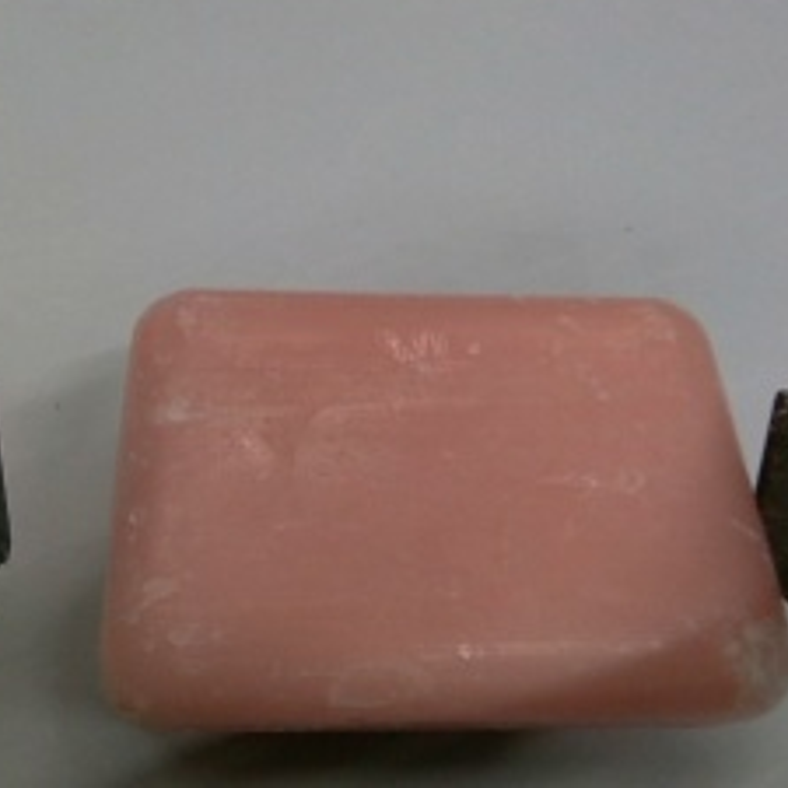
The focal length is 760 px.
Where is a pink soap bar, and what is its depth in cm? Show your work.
Position in the image: (439, 541)
Opposite edges: (117, 511), (754, 511)
Size in pixels = 754 - 117 = 637 px
Real size ~ 7.2 cm
Depth = focal length * real size / size in pixels = 760 * 7.2 / 637 = 8.6 cm
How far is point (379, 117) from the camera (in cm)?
15.1
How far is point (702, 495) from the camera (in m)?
0.086
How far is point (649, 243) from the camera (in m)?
0.141
